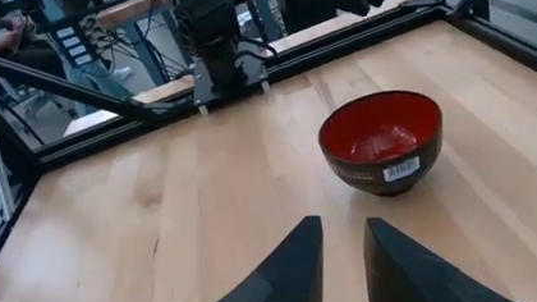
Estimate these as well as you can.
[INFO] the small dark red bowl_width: 11.0 cm
